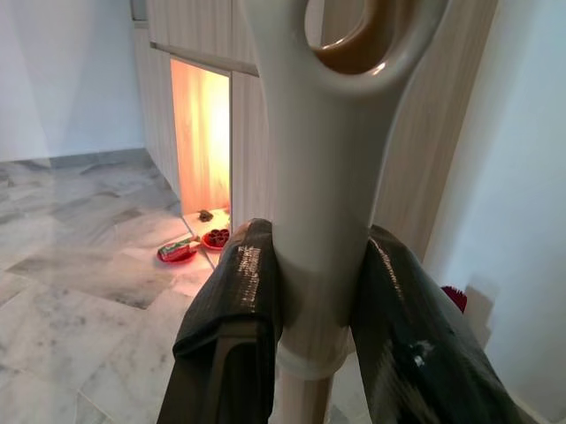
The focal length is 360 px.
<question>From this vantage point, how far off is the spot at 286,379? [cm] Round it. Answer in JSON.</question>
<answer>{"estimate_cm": 10}</answer>
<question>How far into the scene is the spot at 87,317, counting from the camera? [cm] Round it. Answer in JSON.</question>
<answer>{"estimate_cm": 119}</answer>
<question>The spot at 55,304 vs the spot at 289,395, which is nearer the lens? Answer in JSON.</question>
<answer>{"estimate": "spot at 289,395"}</answer>
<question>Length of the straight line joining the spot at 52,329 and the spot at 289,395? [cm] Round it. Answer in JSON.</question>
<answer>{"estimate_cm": 132}</answer>
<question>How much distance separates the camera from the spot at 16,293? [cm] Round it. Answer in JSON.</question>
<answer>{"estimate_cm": 128}</answer>
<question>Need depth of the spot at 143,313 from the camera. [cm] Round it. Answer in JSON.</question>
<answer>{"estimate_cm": 123}</answer>
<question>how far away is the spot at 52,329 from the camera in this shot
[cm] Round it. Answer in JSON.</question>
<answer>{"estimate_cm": 114}</answer>
